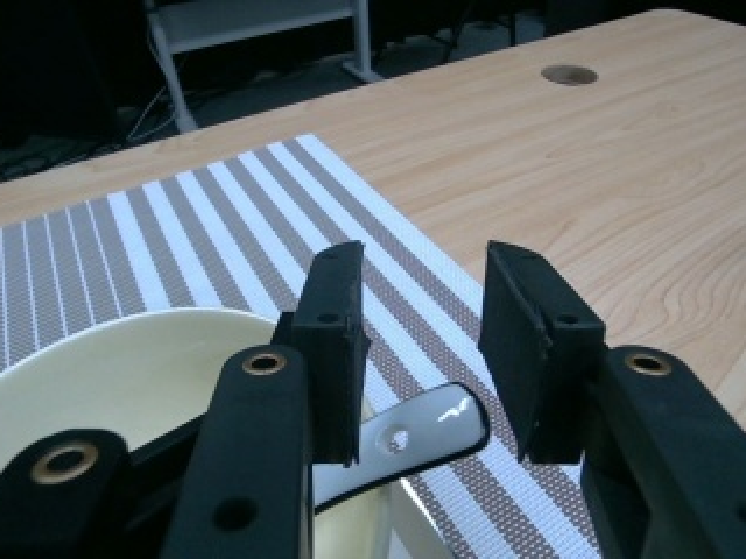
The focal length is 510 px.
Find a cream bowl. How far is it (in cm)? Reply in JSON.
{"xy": [124, 385], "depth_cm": 15.9}
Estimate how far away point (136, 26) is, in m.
1.879
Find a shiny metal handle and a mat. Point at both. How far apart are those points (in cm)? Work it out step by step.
Shiny metal handle: pixel (420, 427), depth ≈ 11.0 cm
Mat: pixel (180, 220), depth ≈ 31.2 cm
Gap in the image plane ≈ 15.1 cm
Depth gap = 31.2 − 11.0 = 20.2 cm
Total distance = √(gap in the image plane² + depth gap²) = √(15.1² + 20.2²) = 25.2 cm
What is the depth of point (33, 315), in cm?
25.6
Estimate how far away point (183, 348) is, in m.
0.160
